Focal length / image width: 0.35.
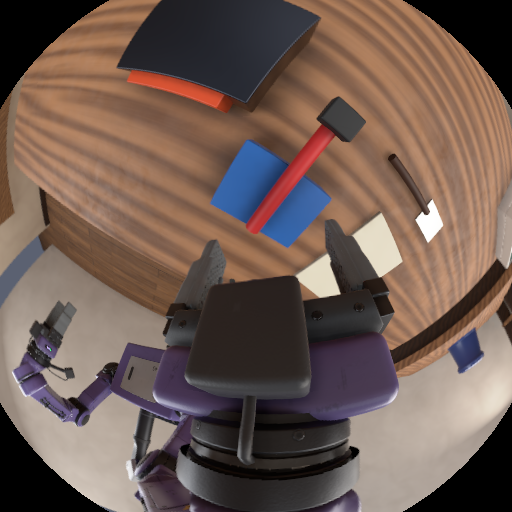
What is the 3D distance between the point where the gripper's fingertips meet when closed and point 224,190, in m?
0.090

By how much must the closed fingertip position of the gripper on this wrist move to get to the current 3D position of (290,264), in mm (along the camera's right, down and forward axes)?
(49, 28, 166)

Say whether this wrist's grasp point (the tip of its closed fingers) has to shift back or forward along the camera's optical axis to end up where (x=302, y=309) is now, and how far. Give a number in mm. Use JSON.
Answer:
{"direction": "back", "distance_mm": 112}

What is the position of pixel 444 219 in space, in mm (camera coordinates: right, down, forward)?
(408, -79, 222)

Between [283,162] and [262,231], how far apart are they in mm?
91

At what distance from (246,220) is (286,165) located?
0.272ft

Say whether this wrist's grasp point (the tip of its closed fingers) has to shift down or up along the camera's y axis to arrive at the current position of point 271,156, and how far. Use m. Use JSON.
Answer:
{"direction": "up", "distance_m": 0.093}

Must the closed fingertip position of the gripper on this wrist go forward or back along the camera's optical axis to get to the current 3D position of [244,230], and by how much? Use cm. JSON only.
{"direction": "forward", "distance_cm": 12.7}

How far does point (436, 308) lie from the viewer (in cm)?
42.4

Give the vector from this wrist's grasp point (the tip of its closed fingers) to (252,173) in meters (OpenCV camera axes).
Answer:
(-0.018, -0.078, 0.024)

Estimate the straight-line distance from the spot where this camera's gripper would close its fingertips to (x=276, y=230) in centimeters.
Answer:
7.1

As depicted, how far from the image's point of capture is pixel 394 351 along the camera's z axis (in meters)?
0.848

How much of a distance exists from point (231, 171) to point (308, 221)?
0.110 metres

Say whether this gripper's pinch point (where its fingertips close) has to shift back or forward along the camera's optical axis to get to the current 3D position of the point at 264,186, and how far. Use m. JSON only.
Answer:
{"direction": "forward", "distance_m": 0.033}

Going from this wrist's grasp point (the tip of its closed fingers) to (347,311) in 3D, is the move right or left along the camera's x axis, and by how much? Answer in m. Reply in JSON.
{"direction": "right", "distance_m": 0.022}

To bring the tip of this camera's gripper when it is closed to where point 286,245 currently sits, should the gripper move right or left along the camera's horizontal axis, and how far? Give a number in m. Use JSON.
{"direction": "right", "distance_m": 0.027}

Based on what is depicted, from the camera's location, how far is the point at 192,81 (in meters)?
0.102

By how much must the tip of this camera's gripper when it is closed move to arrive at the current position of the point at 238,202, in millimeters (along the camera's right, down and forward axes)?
(-35, -51, 47)

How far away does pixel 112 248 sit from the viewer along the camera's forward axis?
1.450 meters

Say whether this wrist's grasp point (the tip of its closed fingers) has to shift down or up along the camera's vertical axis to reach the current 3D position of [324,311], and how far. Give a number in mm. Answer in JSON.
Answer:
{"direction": "down", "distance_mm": 34}
